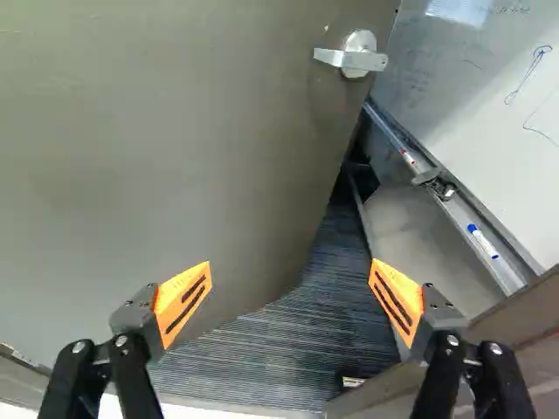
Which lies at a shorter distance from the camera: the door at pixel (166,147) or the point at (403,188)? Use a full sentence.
Between the point at (403,188) and the door at pixel (166,147), the nearer to the camera turns out to be the door at pixel (166,147).
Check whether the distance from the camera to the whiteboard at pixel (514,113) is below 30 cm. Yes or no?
no
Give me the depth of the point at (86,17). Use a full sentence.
The image puts the point at (86,17) at a depth of 23.3 cm.
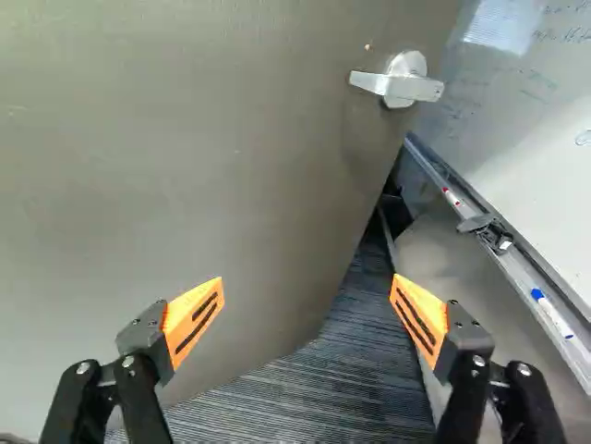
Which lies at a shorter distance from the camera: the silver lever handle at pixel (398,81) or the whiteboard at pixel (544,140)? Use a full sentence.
Between the whiteboard at pixel (544,140) and the silver lever handle at pixel (398,81), the nearer to the camera turns out to be the silver lever handle.
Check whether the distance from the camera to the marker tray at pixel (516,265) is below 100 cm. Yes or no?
yes
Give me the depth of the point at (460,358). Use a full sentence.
The image puts the point at (460,358) at a depth of 10.7 cm.
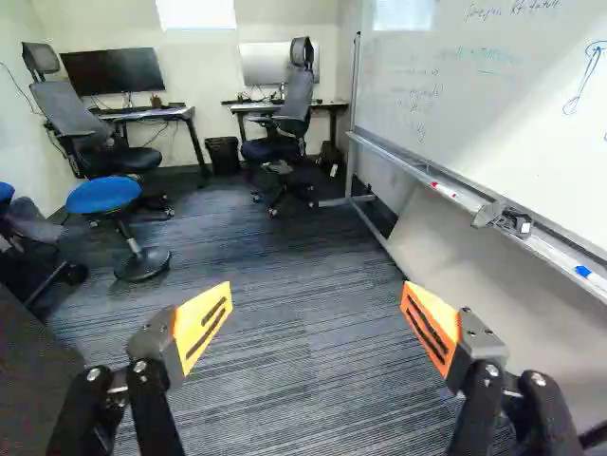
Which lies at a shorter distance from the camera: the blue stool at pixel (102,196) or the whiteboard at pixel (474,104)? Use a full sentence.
Between the whiteboard at pixel (474,104) and the blue stool at pixel (102,196), the nearer to the camera turns out to be the whiteboard.
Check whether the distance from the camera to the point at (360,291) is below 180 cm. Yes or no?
yes
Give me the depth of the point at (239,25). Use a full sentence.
The image puts the point at (239,25) at a depth of 223.3 cm.
